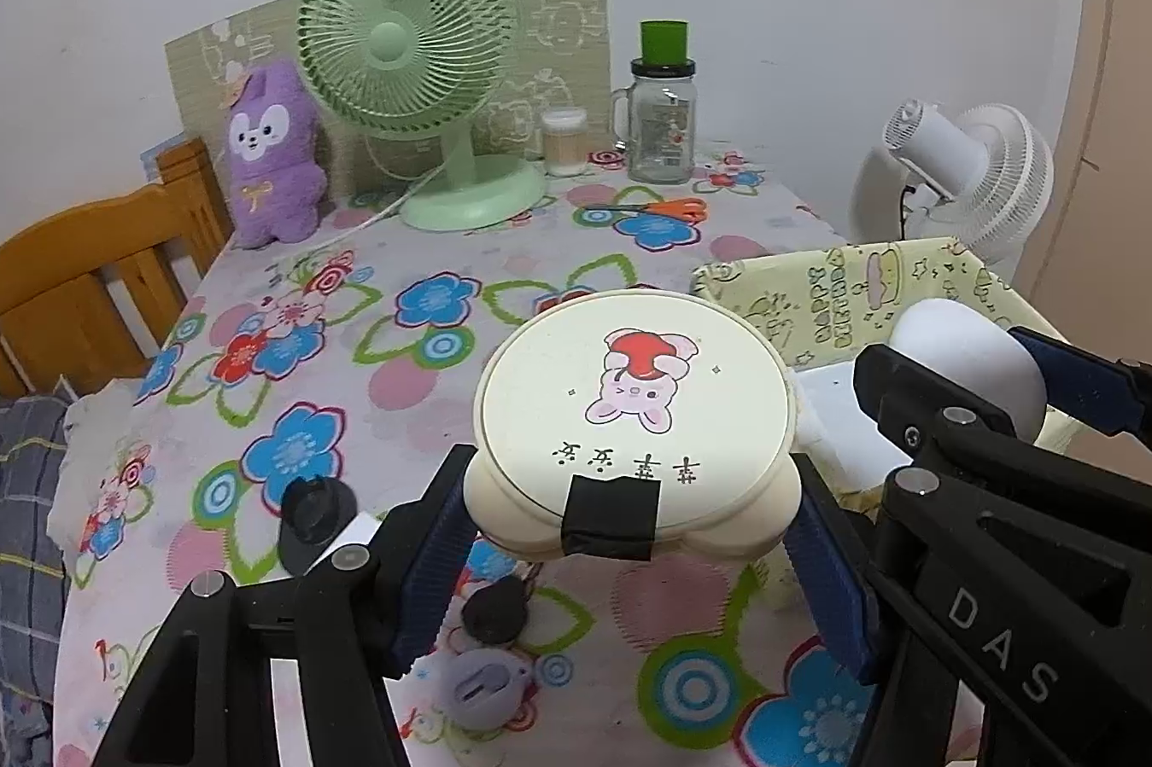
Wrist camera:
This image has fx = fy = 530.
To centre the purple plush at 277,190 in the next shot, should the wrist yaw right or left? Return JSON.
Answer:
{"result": "left"}
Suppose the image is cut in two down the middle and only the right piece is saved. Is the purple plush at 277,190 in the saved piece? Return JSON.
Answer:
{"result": "no"}
